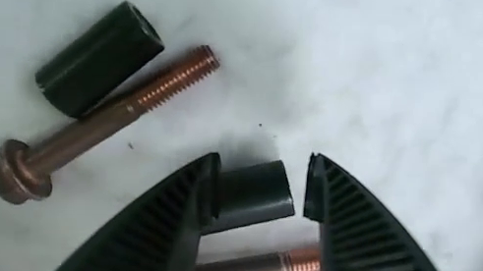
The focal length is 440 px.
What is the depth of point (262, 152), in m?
0.142
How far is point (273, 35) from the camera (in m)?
0.139
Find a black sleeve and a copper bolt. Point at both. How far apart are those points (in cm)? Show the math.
Black sleeve: pixel (255, 194), depth ≈ 12.8 cm
Copper bolt: pixel (250, 270), depth ≈ 13.9 cm
Offset across the image ≈ 2.6 cm
Depth offset = 13.9 − 12.8 = 1.1 cm
Distance = √(offset across the image² + depth offset²) = √(2.6² + 1.1²) = 2.8 cm
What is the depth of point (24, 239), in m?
0.143
